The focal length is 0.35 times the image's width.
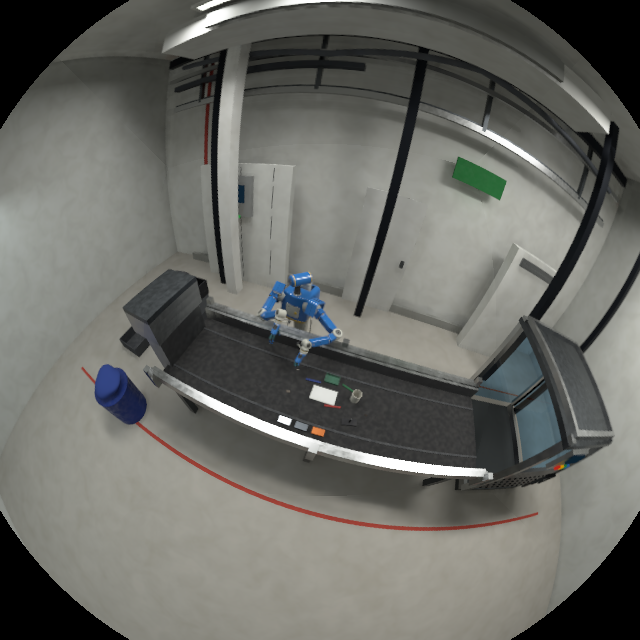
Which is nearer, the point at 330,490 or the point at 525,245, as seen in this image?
the point at 330,490

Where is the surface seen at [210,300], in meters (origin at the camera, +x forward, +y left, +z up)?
(2.234, 1.189, 0.212)

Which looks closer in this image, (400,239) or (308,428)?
(308,428)

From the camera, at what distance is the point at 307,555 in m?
1.331

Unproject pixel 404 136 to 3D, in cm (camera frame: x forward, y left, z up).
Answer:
(195.1, -102.9, 223.4)

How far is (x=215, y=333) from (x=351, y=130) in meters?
3.378

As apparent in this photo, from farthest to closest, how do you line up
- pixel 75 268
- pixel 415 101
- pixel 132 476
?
pixel 75 268
pixel 415 101
pixel 132 476

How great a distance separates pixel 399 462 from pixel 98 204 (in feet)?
18.772

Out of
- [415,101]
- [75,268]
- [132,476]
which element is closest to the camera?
[132,476]

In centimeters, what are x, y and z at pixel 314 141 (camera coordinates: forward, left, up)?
(273.9, 8.6, 279.5)

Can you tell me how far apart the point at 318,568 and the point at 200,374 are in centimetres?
230.4

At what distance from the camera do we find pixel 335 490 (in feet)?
6.279

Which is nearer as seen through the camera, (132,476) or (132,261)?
(132,476)

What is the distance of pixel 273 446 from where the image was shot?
220.7 centimetres

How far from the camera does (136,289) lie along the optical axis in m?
3.736

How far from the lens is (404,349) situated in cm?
355.8

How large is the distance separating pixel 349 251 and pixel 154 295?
10.489ft

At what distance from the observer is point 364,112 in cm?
224.3

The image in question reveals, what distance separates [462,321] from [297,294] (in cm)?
372.1

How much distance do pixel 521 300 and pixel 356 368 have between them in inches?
128.00

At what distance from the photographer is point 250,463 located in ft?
6.607

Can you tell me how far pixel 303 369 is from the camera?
80.50 inches

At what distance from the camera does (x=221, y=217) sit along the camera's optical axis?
9.896 feet
